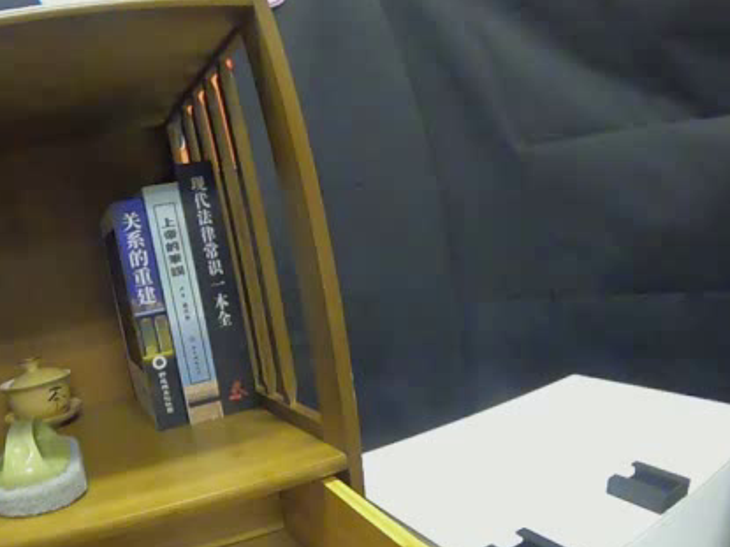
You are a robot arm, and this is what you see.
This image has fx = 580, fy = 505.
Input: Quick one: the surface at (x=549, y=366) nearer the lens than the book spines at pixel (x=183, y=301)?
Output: no
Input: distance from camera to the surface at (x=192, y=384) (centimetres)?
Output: roughly 51.9 centimetres
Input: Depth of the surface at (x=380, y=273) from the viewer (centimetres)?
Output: roughly 133.0 centimetres
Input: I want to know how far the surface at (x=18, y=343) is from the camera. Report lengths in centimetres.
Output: roughly 60.2 centimetres
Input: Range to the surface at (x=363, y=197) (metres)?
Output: roughly 1.336 metres
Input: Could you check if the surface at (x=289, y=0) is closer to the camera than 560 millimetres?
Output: no
